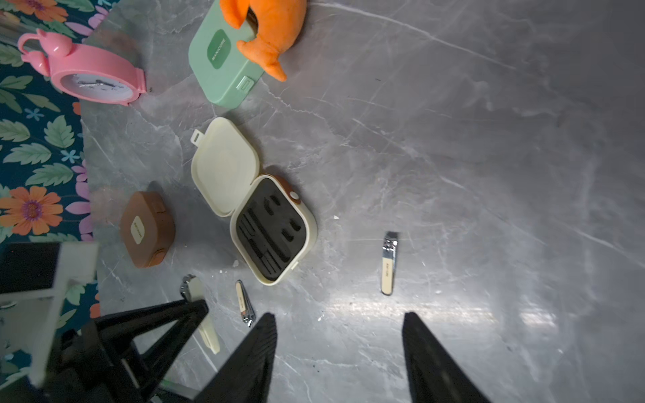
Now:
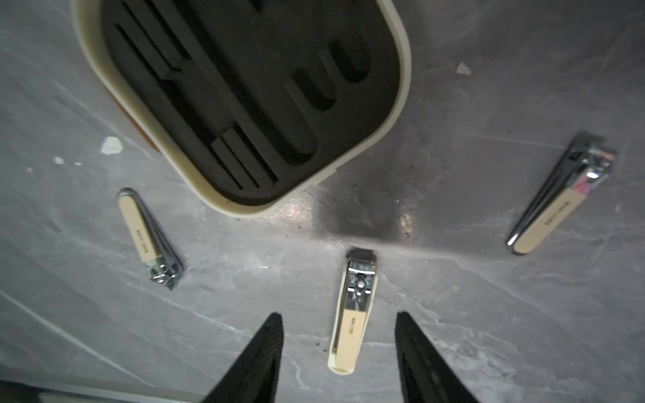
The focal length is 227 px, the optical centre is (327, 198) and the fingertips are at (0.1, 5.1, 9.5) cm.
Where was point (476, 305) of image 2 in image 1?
[384, 331]
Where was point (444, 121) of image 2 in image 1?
[336, 236]
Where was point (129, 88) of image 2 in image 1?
[240, 244]
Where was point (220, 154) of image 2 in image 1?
[264, 261]
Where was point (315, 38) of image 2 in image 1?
[286, 219]
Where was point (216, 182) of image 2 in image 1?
[263, 272]
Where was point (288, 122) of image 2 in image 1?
[282, 246]
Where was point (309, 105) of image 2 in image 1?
[286, 240]
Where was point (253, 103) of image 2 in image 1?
[272, 242]
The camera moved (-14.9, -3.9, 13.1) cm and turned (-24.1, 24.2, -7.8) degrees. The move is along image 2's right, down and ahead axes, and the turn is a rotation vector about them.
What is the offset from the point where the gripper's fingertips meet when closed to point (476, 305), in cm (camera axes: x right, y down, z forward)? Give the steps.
Match in image 1: (384, 331)
Lens distortion: small
Corrected for the turn = (384, 331) rotated by (24.1, -24.2, 7.8) degrees = (274, 221)
Disparity in x = 274 - 476 = -202 px
Pixels from centre = 274 - 327 = -53 px
Depth = (focal length * move right - pixels from centre * move ahead) / disparity = (227 * (-14.9) - (-53) * 13.1) / (-202) = (-3382.3 - (-694.3)) / (-202) = -2688 / (-202) = 13.3 cm
Right of the camera: about 8.8 cm
Down from the camera: about 5.9 cm
From the fingertips = (right, down, depth) - fingertips = (8.8, 5.9, 13.3) - (0.1, 5.1, 9.5) = (8.7, 0.8, 3.8) cm
If I closed now, would that point be between the fingertips? no
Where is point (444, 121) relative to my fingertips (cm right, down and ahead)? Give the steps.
Match in image 1: (336, 236)
Lens distortion: small
Corrected for the turn = (336, 236) rotated by (24.1, -24.2, 7.8) degrees = (235, 130)
Disparity in x = 235 - 444 = -209 px
Pixels from centre = 235 - 327 = -92 px
Depth = (focal length * move right - pixels from centre * move ahead) / disparity = (227 * (-14.9) - (-92) * 13.1) / (-209) = (-3382.3 - (-1205.2)) / (-209) = -2177.1 / (-209) = 10.4 cm
Right of the camera: about 5.4 cm
Down from the camera: about -3.3 cm
From the fingertips = (right, down, depth) - fingertips = (5.4, -3.3, 10.4) - (0.1, 5.1, 9.5) = (5.3, -8.4, 0.9) cm
If I closed now, would that point be between the fingertips? no
